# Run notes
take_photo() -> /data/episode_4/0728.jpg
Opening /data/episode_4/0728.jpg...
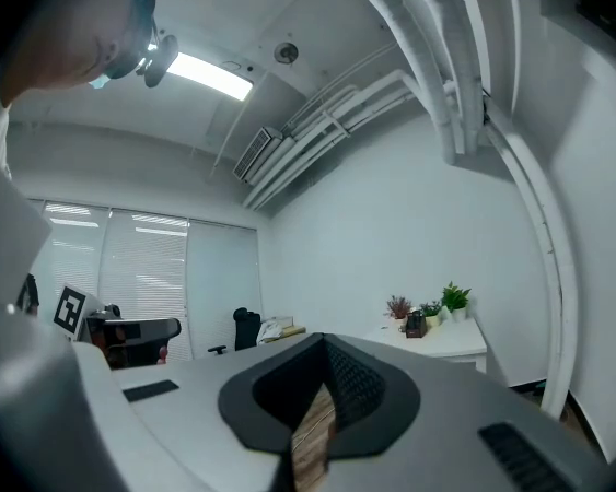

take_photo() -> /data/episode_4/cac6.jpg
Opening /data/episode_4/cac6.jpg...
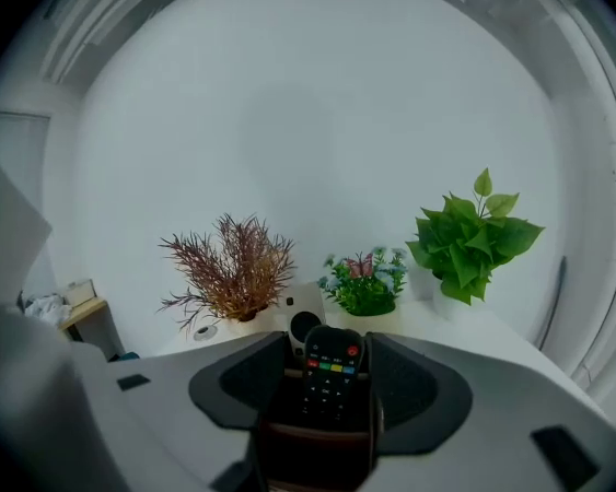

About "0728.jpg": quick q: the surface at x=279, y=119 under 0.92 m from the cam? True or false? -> False
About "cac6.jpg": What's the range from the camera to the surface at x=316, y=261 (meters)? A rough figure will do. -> Somewhere near 0.4 m.
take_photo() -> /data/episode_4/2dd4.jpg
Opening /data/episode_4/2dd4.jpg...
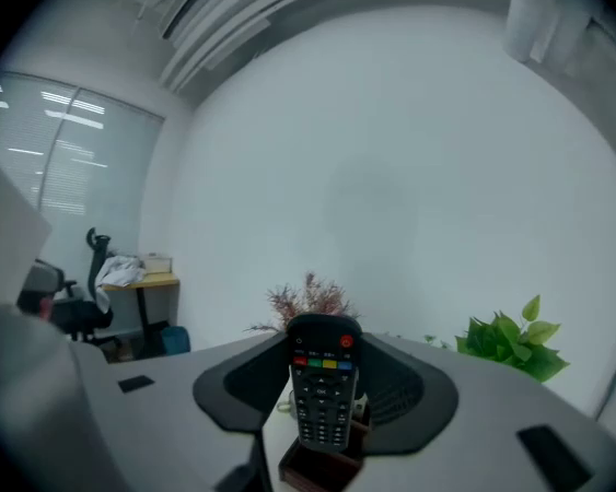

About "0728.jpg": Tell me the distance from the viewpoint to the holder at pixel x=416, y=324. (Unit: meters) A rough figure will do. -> I'd estimate 0.9 m.
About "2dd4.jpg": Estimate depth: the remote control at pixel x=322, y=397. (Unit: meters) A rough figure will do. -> I'd estimate 0.1 m.
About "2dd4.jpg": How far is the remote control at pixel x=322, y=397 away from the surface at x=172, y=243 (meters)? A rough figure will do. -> roughly 1.7 m
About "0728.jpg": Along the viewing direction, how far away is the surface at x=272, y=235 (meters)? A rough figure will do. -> Maybe 2.9 m.
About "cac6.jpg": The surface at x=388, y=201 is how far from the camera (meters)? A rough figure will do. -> It's roughly 0.3 m from the lens.
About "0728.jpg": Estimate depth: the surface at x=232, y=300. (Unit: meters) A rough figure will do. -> It's about 2.2 m away.
